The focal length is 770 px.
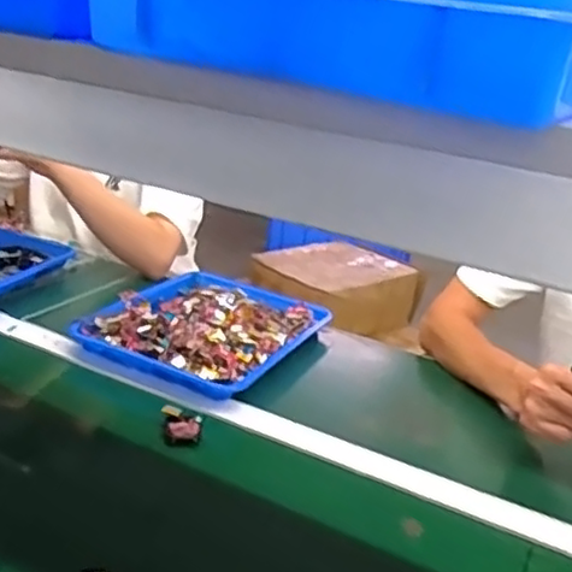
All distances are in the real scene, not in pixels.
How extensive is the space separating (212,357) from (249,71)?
63.5 centimetres

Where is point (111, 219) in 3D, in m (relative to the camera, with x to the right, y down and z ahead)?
(-0.263, -0.099, 1.135)

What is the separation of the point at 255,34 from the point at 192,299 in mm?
807

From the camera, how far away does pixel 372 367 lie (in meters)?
1.02

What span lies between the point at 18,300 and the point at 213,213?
1698mm

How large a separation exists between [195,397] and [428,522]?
281mm

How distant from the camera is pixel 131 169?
0.34 meters

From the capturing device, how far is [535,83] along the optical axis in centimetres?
23.8

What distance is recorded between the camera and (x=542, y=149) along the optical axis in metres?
0.27

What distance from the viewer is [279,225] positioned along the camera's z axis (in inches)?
109.94

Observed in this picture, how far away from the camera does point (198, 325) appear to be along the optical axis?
97.0 centimetres

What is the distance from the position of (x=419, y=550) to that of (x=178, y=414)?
269 millimetres

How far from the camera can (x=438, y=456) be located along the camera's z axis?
904 mm

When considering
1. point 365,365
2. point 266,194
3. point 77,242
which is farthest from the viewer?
point 77,242

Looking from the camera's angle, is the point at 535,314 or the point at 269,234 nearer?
the point at 535,314

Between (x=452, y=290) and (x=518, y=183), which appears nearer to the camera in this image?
(x=518, y=183)

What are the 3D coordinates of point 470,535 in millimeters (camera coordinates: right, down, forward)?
(165, 226, 723)

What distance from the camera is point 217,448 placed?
0.79 m

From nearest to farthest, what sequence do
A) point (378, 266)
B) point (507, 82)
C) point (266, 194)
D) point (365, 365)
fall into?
point (507, 82), point (266, 194), point (365, 365), point (378, 266)

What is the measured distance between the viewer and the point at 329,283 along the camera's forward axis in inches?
99.52

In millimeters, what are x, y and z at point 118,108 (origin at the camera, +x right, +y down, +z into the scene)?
(-74, -78, 333)

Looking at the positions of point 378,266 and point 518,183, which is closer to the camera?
point 518,183

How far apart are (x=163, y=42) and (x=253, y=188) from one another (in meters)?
0.07
